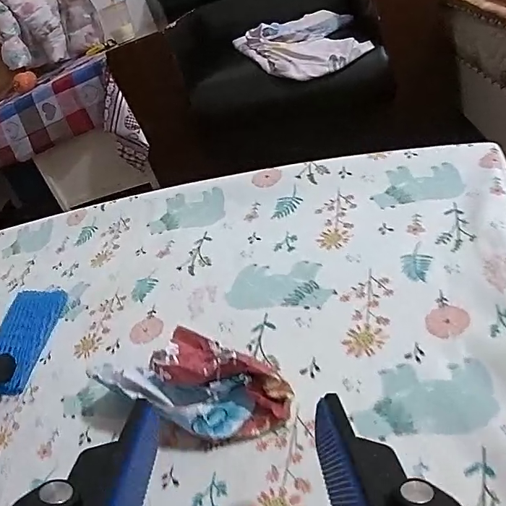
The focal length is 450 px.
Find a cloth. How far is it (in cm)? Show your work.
Pixel: (219, 392)
Opposite edges: (176, 424), (213, 340)
Span in the image = √((213 − 176)² + (424 − 340)²) = 92 px
Real span ≈ 4.2 cm
Depth = focal length × real span ÷ span in the image = 450 × 4.2 ÷ 92 = 20.5 cm
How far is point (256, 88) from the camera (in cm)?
105.9
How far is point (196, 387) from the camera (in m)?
0.194
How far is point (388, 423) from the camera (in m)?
0.174
